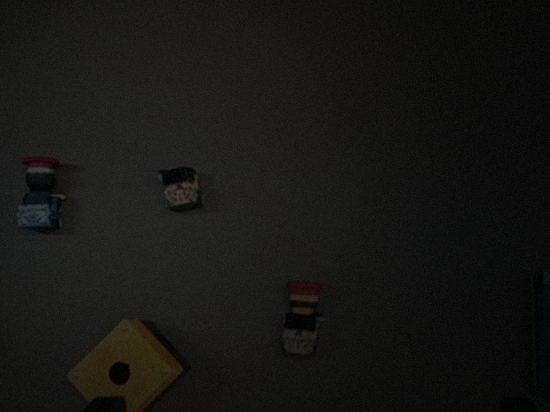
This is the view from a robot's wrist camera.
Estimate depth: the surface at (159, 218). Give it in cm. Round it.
72 centimeters.

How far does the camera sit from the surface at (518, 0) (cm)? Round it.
69 centimeters.

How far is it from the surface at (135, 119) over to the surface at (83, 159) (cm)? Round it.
7 centimeters.

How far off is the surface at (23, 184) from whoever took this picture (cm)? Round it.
75 centimeters.

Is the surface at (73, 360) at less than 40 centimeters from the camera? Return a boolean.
False

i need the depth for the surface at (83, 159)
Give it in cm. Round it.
75 centimeters.

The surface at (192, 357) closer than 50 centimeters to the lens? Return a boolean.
False

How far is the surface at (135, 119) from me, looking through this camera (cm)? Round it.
74 centimeters.

